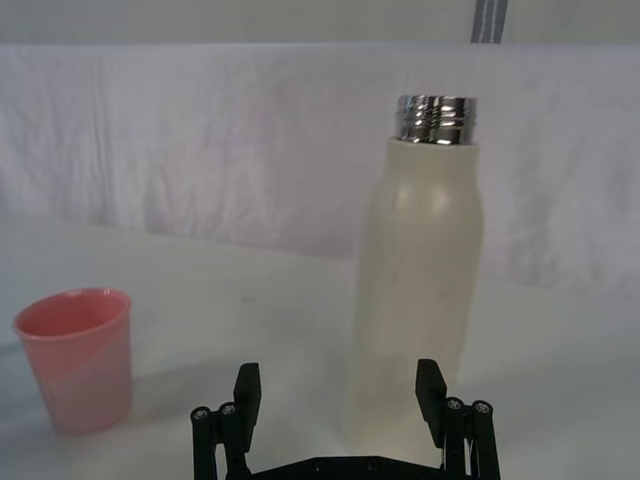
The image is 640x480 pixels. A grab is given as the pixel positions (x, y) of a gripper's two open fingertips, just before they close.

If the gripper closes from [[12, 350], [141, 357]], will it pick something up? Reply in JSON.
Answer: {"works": true}

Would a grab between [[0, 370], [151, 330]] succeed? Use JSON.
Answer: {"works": true}

